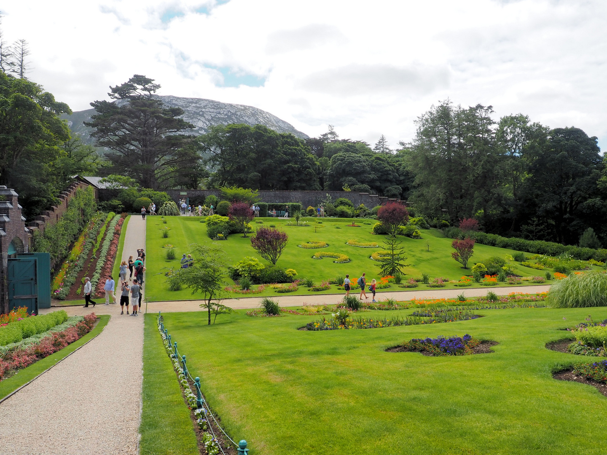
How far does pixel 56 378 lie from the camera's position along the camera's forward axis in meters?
8.38

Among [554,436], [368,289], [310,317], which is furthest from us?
[368,289]

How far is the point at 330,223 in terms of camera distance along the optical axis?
4169 centimetres

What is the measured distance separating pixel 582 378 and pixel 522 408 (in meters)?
1.95

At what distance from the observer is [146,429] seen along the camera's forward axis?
5.68 metres

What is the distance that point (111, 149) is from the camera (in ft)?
185

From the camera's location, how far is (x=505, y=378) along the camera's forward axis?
629 centimetres

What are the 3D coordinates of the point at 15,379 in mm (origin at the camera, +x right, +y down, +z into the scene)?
(-5861, 3095, 8347)

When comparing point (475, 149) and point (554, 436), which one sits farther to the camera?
point (475, 149)

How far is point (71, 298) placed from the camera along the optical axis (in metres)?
20.5

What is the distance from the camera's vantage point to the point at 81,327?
45.4ft

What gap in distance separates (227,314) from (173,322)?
7.15 feet

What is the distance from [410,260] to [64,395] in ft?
86.8

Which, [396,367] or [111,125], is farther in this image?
[111,125]

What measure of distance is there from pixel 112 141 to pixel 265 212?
947 inches

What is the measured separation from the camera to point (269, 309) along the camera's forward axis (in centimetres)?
1616

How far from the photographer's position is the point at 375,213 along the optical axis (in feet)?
161

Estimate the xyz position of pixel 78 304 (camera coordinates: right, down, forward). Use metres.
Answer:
(-10.64, 3.66, 19.38)

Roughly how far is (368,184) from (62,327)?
176 feet

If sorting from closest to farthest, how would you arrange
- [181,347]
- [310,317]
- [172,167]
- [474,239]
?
1. [181,347]
2. [310,317]
3. [474,239]
4. [172,167]

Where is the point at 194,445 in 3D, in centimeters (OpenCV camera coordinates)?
(-139, 278, 522)

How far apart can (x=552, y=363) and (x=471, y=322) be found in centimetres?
533

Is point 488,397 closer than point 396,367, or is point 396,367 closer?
point 488,397
